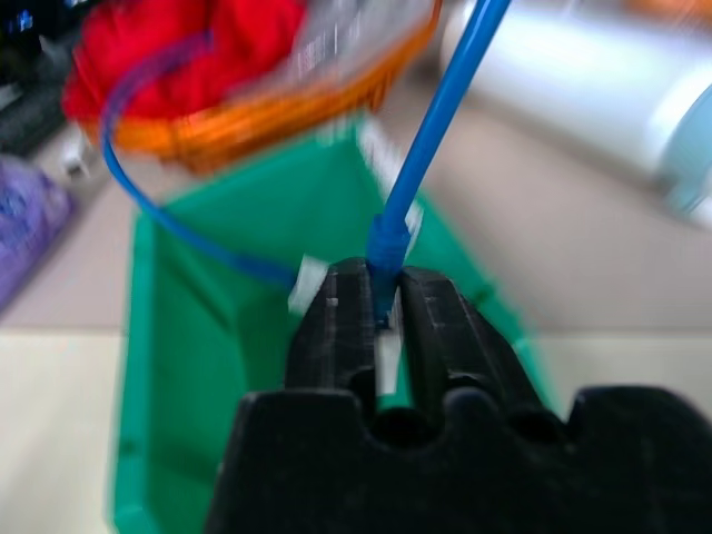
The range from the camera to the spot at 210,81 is 0.264 meters.
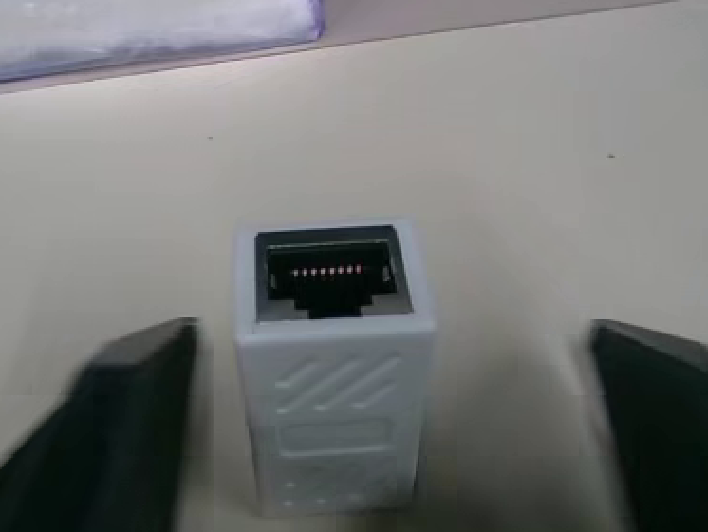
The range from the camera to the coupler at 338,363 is 0.079 meters.
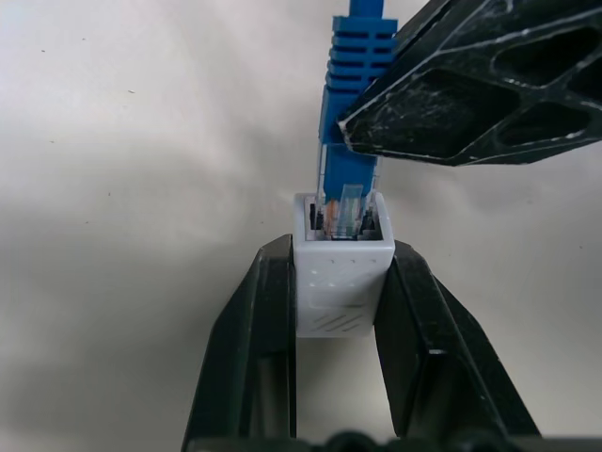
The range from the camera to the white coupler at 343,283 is 0.080 meters.
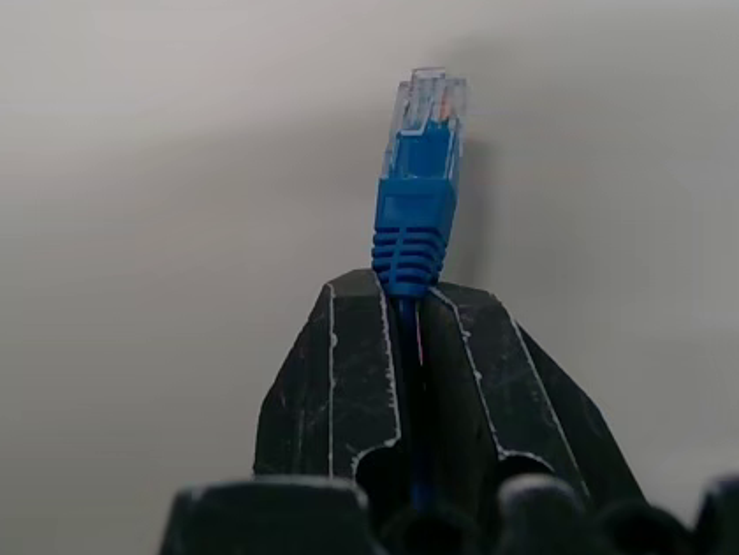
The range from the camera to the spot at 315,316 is 0.084 meters.
